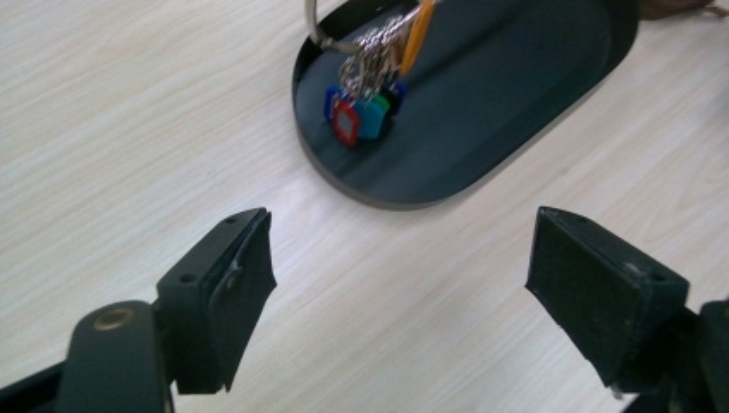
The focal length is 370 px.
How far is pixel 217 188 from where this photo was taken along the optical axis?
25.3 centimetres

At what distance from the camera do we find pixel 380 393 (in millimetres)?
241

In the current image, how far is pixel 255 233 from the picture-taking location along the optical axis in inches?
3.49

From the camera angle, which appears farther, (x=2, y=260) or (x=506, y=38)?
(x=506, y=38)

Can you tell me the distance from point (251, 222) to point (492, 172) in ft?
0.746

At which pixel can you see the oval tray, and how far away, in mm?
(518, 95), 295 mm

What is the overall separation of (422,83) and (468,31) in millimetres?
62

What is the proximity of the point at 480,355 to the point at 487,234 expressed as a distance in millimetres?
83

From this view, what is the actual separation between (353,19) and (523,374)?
0.283m

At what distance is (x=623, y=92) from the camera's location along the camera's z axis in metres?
0.307

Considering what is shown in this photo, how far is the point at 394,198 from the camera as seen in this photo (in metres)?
0.269

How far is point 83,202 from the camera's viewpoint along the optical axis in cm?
24.2

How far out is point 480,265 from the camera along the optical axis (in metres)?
0.265

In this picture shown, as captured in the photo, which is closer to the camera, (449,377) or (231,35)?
(449,377)

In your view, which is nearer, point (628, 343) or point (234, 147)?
point (628, 343)

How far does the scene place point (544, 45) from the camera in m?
0.306

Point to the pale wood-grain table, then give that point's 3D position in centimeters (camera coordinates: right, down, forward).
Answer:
(129,129), at (-16.1, -5.3, 25.5)

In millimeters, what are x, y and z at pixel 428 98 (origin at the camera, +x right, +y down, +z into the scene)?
(49, -83, 286)

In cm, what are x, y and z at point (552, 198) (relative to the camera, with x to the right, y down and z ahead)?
(14.2, -0.6, 28.1)
